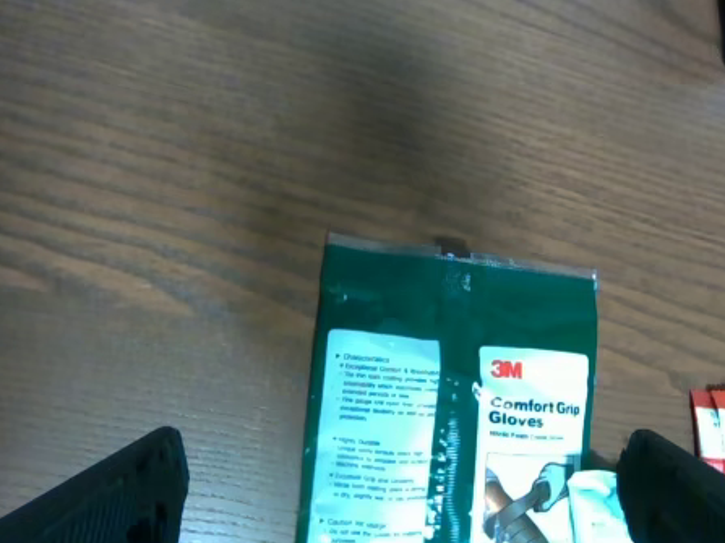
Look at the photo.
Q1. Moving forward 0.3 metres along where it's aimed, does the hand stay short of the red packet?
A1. No.

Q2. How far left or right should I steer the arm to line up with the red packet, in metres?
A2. Right by 0.169 metres.

